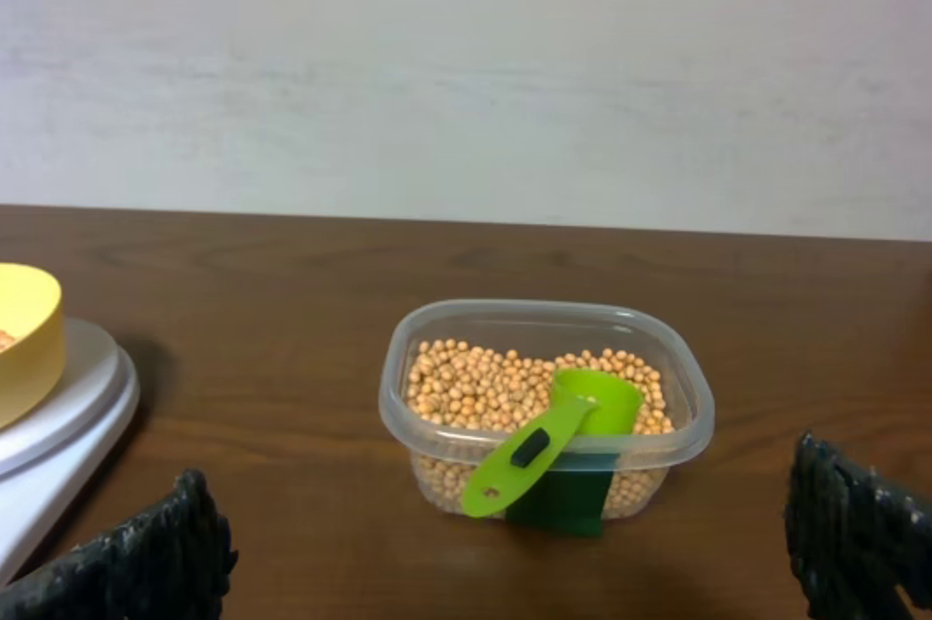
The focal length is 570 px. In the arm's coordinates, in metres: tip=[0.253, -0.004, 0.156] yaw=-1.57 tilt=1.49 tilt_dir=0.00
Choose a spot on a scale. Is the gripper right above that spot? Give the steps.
Scale: at (6, 480)
Spot straight below the gripper: below the picture
Gap right in the picture ~ -0.221 m
Gap up in the picture ~ 0.127 m
Picture right, in the arm's axes = (cos(yaw), sin(yaw)) = (cos(-1.57), sin(-1.57)) = (0.001, -1.000)
Picture up, in the arm's axes = (-sin(yaw), cos(yaw)) = (1.000, 0.001)
Move = gap right * picture right + gap up * picture up = -0.221 * (0.001, -1.000) + 0.127 * (1.000, 0.001) = (0.127, 0.221) m
Target = tip + move = (0.253, -0.004) + (0.127, 0.221) = (0.380, 0.217) m
Length of the move = sqrt(0.127**2 + 0.221**2) = 0.255 m
Lined up (within 0.02 m)? 0.255 >= 0.02, so no
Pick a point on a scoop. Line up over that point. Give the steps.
Scoop: at (593, 408)
Spot straight below the gripper: below the picture
Gap right in the picture ~ 0.058 m
Gap up in the picture ~ 0.153 m
Picture right, in the arm's axes = (cos(yaw), sin(yaw)) = (cos(-1.57), sin(-1.57)) = (0.001, -1.000)
Picture up, in the arm's axes = (-sin(yaw), cos(yaw)) = (1.000, 0.001)
Move = gap right * picture right + gap up * picture up = 0.058 * (0.001, -1.000) + 0.153 * (1.000, 0.001) = (0.153, -0.058) m
Target = tip + move = (0.253, -0.004) + (0.153, -0.058) = (0.406, -0.062) m
Length of the move = sqrt(0.153**2 + (-0.058)**2) = 0.164 m
Lined up to begin with (within 0.02 m)? 0.164 >= 0.02, so no
